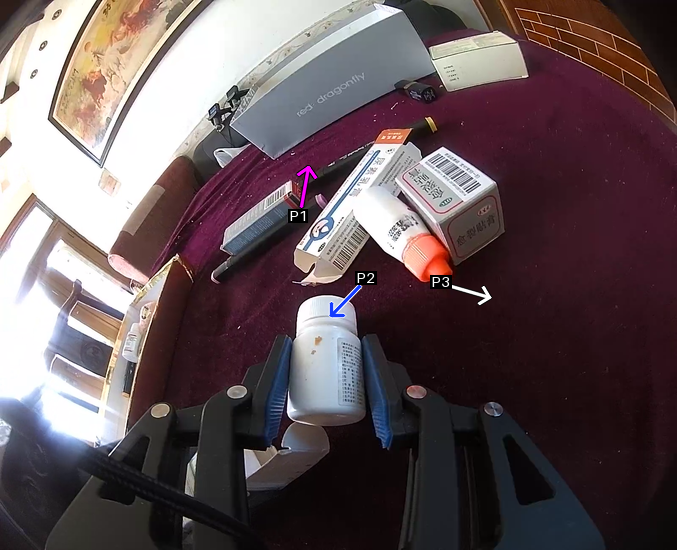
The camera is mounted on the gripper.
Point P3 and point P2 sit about 0.071 meters from each other.
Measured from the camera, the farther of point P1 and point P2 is point P1.
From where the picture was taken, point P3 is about 0.100 meters away.
